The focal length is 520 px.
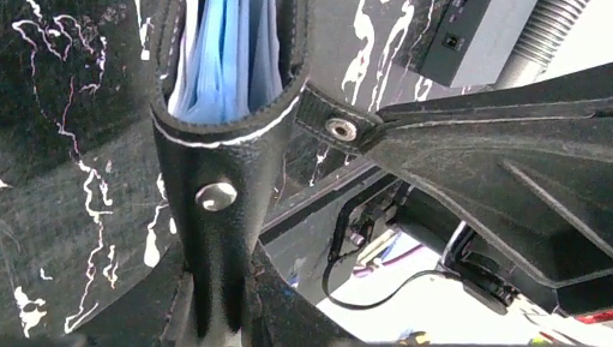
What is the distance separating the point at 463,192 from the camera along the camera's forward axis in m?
0.169

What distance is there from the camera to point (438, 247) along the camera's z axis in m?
0.460

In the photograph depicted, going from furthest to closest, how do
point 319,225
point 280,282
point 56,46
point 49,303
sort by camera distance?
point 319,225
point 49,303
point 56,46
point 280,282

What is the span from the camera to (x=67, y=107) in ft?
0.556

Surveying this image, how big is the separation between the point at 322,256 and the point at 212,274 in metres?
0.337

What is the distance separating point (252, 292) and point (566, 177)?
10.3 cm

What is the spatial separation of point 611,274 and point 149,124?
0.545ft

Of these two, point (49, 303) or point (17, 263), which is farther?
point (49, 303)

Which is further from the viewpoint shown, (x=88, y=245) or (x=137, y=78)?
(x=88, y=245)

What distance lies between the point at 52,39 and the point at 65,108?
26 millimetres

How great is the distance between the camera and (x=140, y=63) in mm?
186

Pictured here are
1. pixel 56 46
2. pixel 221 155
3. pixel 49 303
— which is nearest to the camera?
pixel 221 155

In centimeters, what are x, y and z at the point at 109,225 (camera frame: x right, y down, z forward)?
(-8.5, 2.2, 21.5)

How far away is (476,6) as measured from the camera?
36.4cm

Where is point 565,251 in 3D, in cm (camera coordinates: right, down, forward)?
(8.2, 2.5, 17.9)

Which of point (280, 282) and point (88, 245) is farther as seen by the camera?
point (88, 245)

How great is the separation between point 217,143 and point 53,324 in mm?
189

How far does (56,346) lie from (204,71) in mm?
63

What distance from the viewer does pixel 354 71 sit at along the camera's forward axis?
0.317m

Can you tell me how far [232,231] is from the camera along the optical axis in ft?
0.308

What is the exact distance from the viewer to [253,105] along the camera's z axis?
9.0 centimetres

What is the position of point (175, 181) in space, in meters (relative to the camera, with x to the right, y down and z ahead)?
(-0.022, 0.001, 0.084)

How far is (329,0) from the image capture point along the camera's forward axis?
0.260 m
